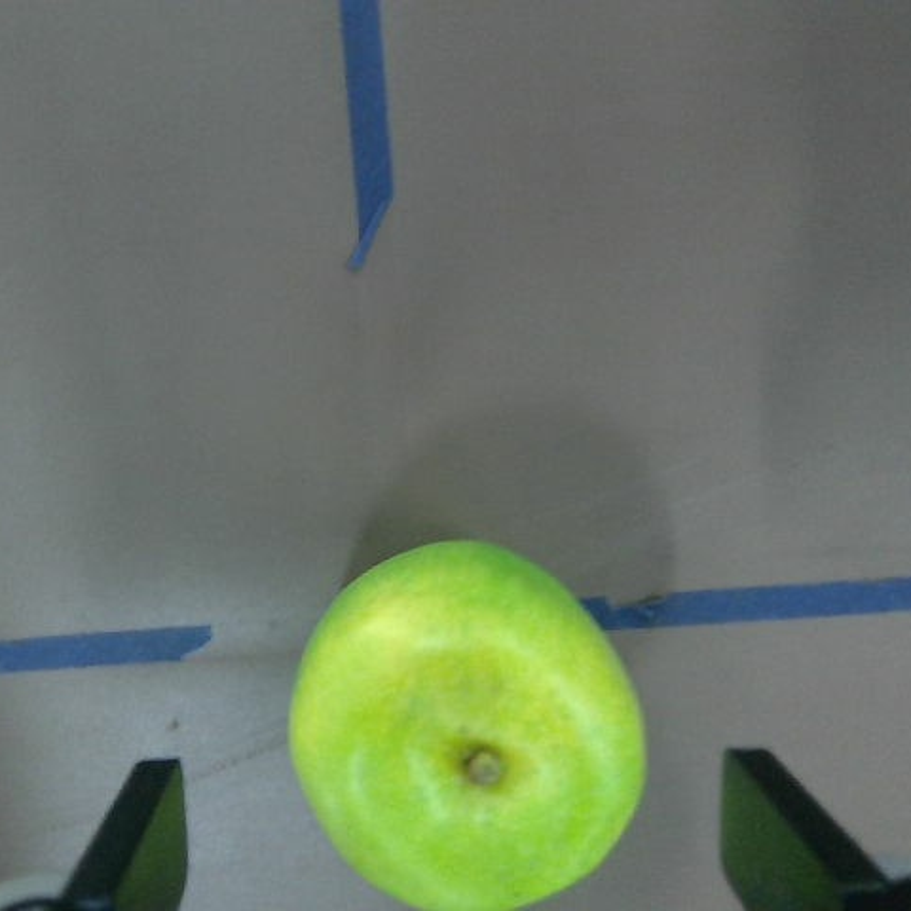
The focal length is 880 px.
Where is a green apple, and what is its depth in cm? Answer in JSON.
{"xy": [467, 722], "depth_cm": 19.0}
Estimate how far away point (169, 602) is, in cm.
23.4
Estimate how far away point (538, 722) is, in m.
0.189
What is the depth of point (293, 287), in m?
0.220
